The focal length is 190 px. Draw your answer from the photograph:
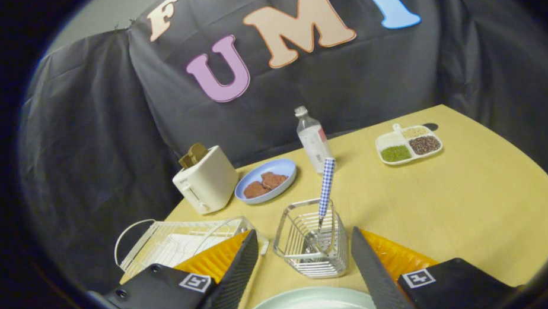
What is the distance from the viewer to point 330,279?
20.8cm

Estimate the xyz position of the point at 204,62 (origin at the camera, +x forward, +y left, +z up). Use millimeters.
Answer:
(754, 334, 470)

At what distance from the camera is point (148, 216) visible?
734mm

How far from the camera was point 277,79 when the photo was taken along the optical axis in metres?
0.73

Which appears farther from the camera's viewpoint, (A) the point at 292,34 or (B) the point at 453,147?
(A) the point at 292,34

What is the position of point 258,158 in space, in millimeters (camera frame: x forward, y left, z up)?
(941, 74, -21)

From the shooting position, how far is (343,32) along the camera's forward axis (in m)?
0.56

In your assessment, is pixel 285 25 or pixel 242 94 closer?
pixel 285 25

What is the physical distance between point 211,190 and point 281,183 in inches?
8.69

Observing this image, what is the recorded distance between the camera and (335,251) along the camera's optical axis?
8.03 inches

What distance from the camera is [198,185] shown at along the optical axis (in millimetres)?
537

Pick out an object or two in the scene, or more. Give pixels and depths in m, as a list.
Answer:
- desk (457,202): 0.195 m

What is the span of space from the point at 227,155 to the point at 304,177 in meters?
0.55

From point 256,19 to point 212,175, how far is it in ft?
2.31

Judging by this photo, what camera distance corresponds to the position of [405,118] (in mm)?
547

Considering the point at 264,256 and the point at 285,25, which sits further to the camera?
the point at 285,25

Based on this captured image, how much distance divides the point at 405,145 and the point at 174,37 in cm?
110.0

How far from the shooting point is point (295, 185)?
50.4cm
